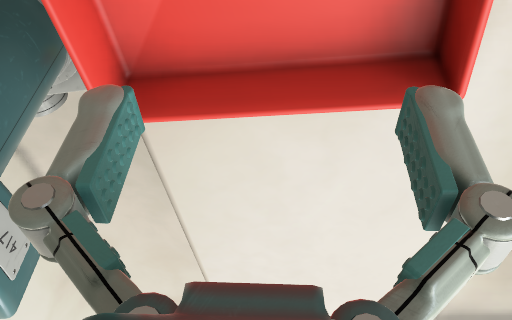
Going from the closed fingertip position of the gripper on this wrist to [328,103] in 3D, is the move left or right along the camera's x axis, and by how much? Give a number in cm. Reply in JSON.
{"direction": "right", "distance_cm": 4.0}

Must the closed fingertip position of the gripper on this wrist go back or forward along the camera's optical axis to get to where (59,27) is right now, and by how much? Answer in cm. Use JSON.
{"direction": "forward", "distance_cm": 11.1}

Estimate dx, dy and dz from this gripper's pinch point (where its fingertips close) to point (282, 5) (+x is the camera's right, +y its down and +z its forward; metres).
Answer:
(0.013, -0.078, 0.144)

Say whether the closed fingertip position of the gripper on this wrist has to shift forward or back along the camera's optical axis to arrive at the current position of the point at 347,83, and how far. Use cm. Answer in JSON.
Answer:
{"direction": "forward", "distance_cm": 15.6}

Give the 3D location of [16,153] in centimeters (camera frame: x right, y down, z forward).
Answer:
(-81.4, -2.2, 149.6)

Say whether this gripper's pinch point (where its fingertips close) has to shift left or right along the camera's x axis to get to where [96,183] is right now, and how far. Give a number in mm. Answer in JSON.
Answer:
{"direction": "left", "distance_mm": 38}

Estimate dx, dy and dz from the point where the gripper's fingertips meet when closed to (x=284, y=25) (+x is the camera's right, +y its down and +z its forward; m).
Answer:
(0.015, -0.069, 0.154)

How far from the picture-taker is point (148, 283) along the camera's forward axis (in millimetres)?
2228

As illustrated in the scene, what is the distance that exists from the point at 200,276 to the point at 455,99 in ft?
7.027

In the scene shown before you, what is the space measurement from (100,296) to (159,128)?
0.282m

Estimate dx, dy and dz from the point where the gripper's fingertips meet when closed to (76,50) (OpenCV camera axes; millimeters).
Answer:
(-102, -46, 124)

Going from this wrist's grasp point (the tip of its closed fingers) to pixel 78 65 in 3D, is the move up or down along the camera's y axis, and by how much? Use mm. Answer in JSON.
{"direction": "up", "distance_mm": 39}

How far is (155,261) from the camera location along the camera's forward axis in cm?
205.2

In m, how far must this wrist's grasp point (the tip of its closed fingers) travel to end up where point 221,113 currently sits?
0.154

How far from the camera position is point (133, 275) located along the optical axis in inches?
85.44

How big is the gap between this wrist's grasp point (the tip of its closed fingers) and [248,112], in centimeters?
15.1

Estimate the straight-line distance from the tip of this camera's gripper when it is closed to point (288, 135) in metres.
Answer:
0.233

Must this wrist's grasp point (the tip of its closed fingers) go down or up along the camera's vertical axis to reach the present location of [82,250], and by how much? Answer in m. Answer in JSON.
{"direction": "down", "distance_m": 0.032}

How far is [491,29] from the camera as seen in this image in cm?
27.3

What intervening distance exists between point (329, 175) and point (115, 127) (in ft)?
0.975
